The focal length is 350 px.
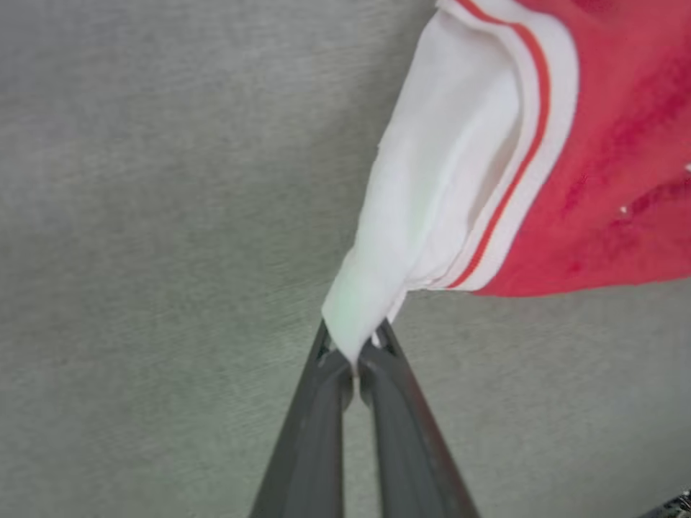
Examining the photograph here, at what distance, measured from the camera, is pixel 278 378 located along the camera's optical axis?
177 mm

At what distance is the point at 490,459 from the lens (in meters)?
0.200

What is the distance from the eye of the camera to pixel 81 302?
0.162m

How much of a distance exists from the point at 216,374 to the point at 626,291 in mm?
236

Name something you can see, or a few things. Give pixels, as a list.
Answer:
- short white sleeve (430, 180)

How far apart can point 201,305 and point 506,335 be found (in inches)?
6.33

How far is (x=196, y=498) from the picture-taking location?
0.576 feet

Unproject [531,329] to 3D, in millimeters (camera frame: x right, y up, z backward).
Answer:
(104, -40, -195)

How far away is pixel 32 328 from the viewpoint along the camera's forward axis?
0.524 feet

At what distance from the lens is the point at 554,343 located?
0.198m

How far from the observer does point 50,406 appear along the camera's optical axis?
0.534 feet

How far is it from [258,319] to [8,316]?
11.2 centimetres

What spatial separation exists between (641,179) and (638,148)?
1.5cm

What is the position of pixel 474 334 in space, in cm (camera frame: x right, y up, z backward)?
(7.0, -4.1, -19.0)

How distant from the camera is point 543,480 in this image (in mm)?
210
